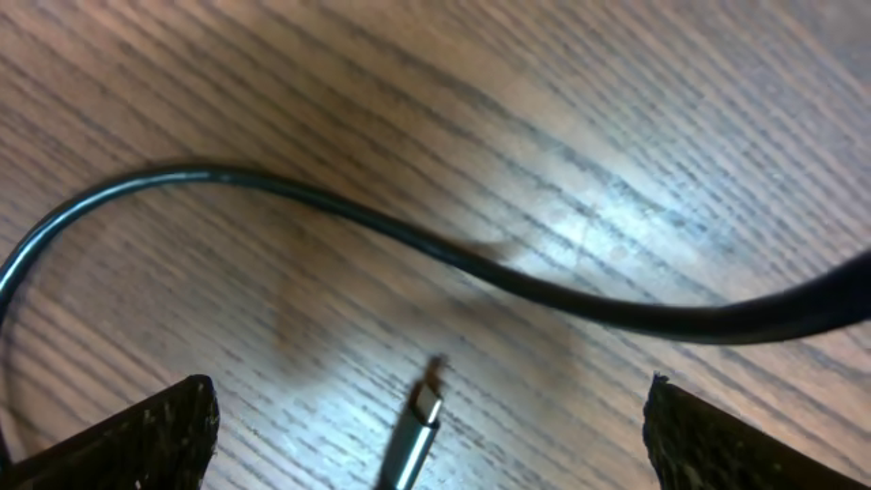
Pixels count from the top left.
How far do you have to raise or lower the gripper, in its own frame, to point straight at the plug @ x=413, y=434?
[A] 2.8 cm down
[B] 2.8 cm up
A
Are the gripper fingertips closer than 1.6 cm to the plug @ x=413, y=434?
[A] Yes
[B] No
B
